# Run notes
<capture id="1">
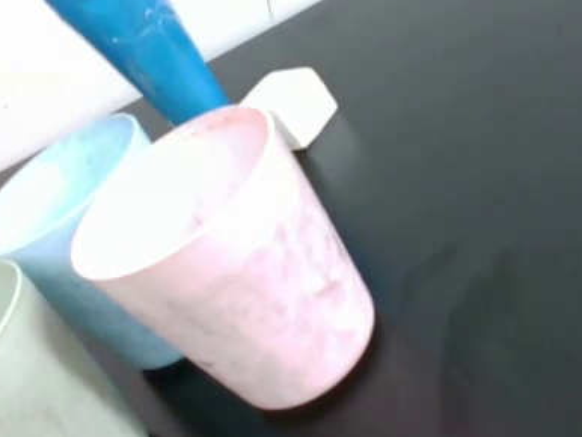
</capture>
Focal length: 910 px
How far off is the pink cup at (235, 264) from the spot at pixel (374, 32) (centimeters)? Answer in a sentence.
The vector from the spot at pixel (374, 32) to the pink cup at (235, 264) has a length of 21.2 cm.
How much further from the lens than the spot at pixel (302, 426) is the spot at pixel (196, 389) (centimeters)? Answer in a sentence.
Depth-wise, the spot at pixel (196, 389) exceeds the spot at pixel (302, 426) by 4.0 cm.
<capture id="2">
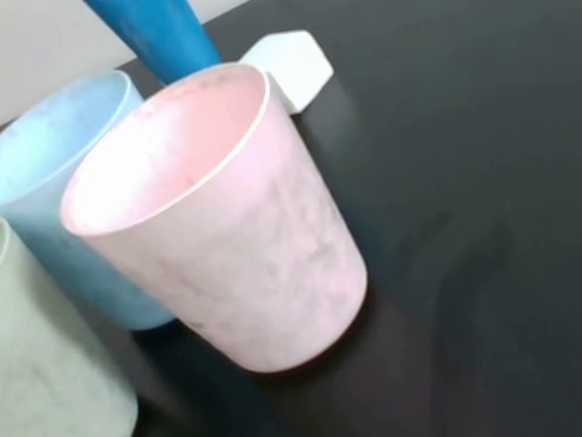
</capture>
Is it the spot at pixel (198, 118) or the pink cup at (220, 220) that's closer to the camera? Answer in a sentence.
Checking the spot at pixel (198, 118) against the pink cup at (220, 220), the one with less depth is the pink cup at (220, 220).
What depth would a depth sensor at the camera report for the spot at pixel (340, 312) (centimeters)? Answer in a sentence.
The spot at pixel (340, 312) has a depth from the camera of 26.1 cm.
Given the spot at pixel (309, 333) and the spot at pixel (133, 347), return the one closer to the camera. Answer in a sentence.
Between the spot at pixel (309, 333) and the spot at pixel (133, 347), the lens is nearest to the spot at pixel (309, 333).
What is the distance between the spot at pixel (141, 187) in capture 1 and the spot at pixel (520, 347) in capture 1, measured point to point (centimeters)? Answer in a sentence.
The spot at pixel (141, 187) in capture 1 and the spot at pixel (520, 347) in capture 1 are 12.0 cm apart.
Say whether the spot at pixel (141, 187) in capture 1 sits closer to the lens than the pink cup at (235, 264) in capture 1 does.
no
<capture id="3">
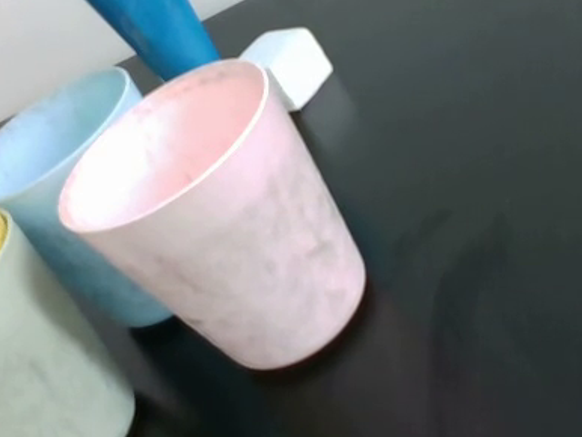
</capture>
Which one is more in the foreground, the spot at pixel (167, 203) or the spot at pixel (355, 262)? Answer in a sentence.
Out of the spot at pixel (167, 203) and the spot at pixel (355, 262), closest to the camera is the spot at pixel (167, 203).
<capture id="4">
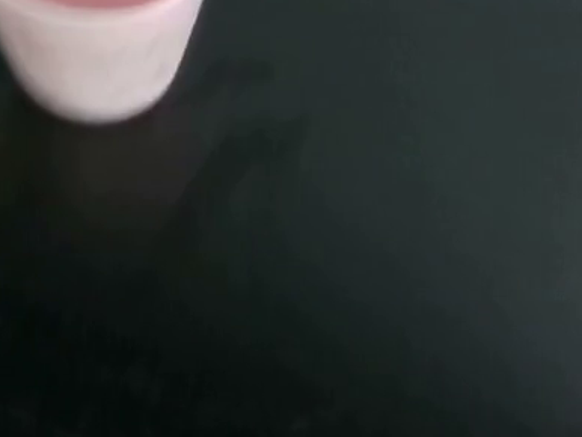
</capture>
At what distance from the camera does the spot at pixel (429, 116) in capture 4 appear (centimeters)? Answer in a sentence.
In camera coordinates, the spot at pixel (429, 116) in capture 4 has a depth of 33.1 cm.
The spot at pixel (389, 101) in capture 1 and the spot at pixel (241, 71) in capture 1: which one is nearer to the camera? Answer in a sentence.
Of the spot at pixel (389, 101) in capture 1 and the spot at pixel (241, 71) in capture 1, nearest the camera position is the spot at pixel (389, 101) in capture 1.
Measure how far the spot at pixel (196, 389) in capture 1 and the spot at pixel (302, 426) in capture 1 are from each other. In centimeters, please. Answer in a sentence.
The spot at pixel (196, 389) in capture 1 and the spot at pixel (302, 426) in capture 1 sit about 5.2 cm from each other.
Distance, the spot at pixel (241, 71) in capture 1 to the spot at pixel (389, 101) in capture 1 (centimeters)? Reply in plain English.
Straight-line distance, the spot at pixel (241, 71) in capture 1 to the spot at pixel (389, 101) in capture 1: 12.4 cm.
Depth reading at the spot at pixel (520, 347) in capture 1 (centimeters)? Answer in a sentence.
The z-distance from the camera to the spot at pixel (520, 347) in capture 1 is 23.7 cm.
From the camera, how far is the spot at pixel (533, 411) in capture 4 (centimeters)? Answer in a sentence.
The depth at the spot at pixel (533, 411) in capture 4 is 30.1 cm.
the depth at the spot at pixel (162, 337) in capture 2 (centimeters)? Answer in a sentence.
Relative to the camera, the spot at pixel (162, 337) in capture 2 sits at a depth of 31.2 cm.
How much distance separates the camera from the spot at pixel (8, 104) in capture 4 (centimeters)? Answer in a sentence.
The depth of the spot at pixel (8, 104) in capture 4 is 30.6 cm.
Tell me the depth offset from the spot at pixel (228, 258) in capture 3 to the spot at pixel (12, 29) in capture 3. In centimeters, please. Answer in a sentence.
From the viewpoint, the spot at pixel (12, 29) in capture 3 is farther than the spot at pixel (228, 258) in capture 3 by approximately 29.4 cm.
